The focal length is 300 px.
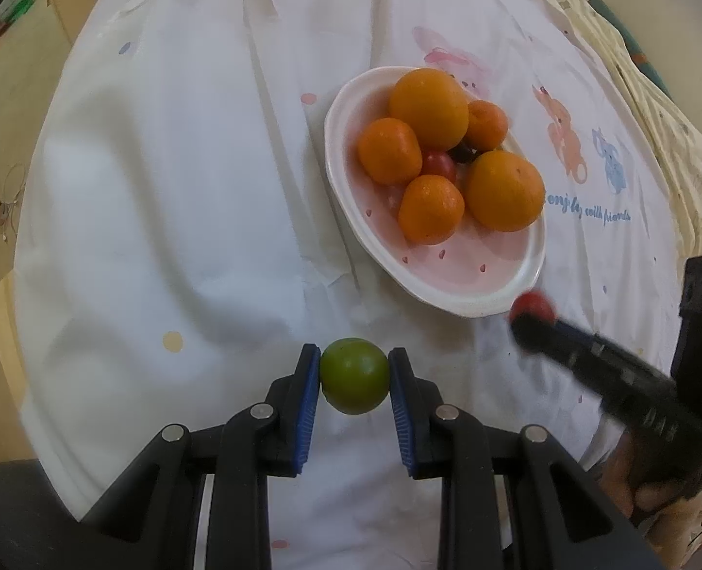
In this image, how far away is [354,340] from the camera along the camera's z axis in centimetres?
11.8

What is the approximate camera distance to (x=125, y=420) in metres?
0.103

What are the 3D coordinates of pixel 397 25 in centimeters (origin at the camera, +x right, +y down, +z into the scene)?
(4.4, -24.8, 20.3)

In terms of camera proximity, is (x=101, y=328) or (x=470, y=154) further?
(x=470, y=154)

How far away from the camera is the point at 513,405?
0.659 feet

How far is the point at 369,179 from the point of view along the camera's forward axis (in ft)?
0.586

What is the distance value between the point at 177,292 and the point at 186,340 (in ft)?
0.076

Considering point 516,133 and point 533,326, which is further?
point 516,133

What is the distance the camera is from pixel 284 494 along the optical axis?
0.423 feet

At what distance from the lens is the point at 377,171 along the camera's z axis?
0.167 m

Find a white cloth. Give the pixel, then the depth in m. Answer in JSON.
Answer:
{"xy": [166, 201], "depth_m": 0.119}

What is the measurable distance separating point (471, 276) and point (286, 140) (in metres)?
0.152

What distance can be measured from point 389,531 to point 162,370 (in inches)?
6.74

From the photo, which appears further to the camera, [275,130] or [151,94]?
[275,130]

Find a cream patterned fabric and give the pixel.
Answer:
(662,113)

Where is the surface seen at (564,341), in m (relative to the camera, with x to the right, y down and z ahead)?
(0.103, 0.028, 0.116)

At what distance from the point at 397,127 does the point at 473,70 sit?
0.176 metres

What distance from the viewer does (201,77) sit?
0.429 ft

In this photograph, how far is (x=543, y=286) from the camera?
22.1 centimetres
